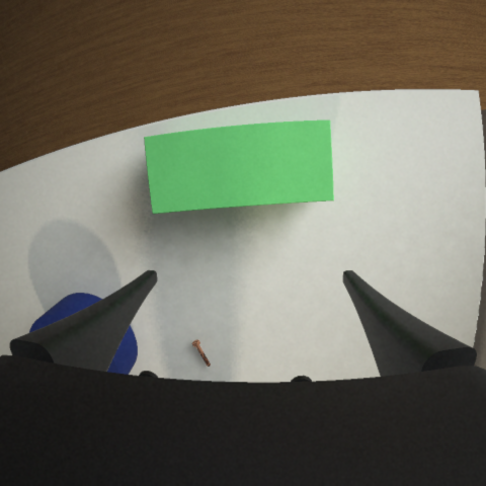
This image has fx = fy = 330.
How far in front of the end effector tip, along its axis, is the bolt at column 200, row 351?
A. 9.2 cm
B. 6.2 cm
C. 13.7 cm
A

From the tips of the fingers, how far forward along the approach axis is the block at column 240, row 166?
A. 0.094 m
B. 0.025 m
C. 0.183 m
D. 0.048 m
D

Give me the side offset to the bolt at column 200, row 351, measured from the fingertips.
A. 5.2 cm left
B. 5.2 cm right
A

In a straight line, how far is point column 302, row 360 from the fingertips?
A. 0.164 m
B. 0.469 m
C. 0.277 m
A

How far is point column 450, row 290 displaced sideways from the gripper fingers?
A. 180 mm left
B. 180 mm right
B

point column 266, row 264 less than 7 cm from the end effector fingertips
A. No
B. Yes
A

